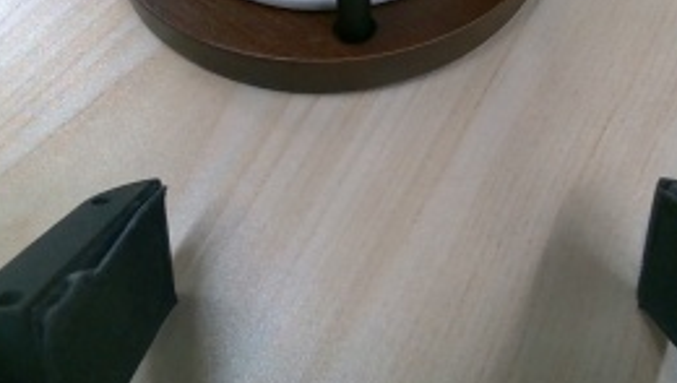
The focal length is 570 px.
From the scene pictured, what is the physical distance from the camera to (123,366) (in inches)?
2.94

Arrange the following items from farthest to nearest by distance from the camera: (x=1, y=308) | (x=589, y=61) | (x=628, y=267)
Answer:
(x=589, y=61)
(x=628, y=267)
(x=1, y=308)

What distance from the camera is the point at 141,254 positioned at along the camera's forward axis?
0.258 ft

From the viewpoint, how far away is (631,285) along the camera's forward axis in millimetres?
101

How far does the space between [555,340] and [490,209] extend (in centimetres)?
2.6

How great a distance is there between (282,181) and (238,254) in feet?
0.055

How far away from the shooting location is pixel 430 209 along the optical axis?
0.109 metres

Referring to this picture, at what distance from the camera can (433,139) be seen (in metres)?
0.116

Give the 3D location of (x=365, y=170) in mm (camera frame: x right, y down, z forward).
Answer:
(5, -4, 113)

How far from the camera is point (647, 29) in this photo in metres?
0.129

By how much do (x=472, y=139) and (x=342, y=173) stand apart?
0.028 meters

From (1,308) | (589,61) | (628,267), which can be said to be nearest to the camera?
(1,308)

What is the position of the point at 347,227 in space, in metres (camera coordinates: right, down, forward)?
(0.002, 0.007, 0.107)

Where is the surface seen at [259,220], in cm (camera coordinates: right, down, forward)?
(-1.5, 0.5, 10.8)

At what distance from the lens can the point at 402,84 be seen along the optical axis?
122 mm

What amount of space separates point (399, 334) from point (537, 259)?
29 millimetres

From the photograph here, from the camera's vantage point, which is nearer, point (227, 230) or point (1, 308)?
point (1, 308)

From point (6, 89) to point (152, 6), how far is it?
0.120ft

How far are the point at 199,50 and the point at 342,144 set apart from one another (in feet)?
0.120

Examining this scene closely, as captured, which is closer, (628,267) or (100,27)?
(628,267)

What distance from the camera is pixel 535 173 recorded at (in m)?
0.112

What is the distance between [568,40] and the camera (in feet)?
0.418

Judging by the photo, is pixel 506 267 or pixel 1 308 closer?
pixel 1 308
